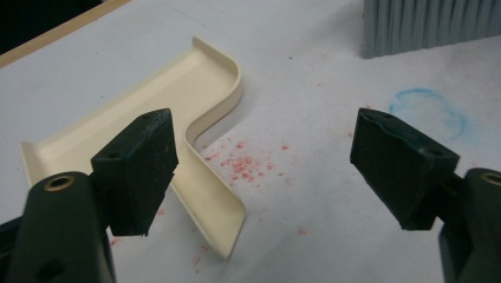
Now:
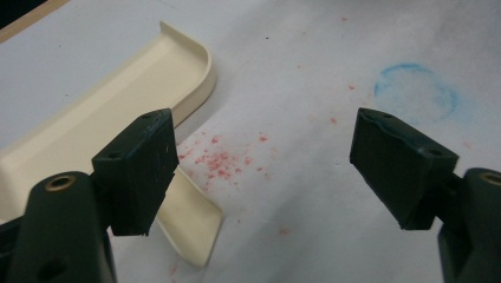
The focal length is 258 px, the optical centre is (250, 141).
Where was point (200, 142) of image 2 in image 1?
[226, 146]
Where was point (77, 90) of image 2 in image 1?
[111, 92]
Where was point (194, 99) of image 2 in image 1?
[223, 107]
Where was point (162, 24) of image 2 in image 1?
[195, 38]
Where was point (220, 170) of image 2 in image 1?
[244, 173]
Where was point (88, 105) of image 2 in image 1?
[121, 107]
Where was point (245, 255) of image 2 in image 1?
[265, 251]
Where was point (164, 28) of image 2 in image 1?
[196, 43]
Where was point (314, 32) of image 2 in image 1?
[335, 55]
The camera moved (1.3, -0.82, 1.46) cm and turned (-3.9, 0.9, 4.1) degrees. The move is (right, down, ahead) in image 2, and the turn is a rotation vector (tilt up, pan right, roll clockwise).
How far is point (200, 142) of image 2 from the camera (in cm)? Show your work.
Match in image 1: (226, 146)
Lens distortion: small
Corrected for the turn = (226, 146) rotated by (3.9, -0.9, -4.1) degrees = (222, 130)
Shift in x = 222 - 200 = 22 px
Pixels from centre = 222 - 250 = -28 px
Depth = (focal length × move right - pixels from centre × move ahead) / shift = (258 × 1.3 - (-28) × 1.46) / 22 = (335.4 - (-40.88)) / 22 = 376.28 / 22 = 17.1 cm
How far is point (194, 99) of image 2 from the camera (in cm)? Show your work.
Match in image 1: (223, 107)
Lens distortion: small
Corrected for the turn = (223, 107) rotated by (3.9, -0.9, -4.1) degrees = (216, 91)
Shift in x = 216 - 194 = 22 px
Pixels from centre = 216 - 250 = -34 px
Depth = (focal length × move right - pixels from centre × move ahead) / shift = (258 × 1.3 - (-34) × 1.46) / 22 = (335.4 - (-49.64)) / 22 = 385.04 / 22 = 17.5 cm
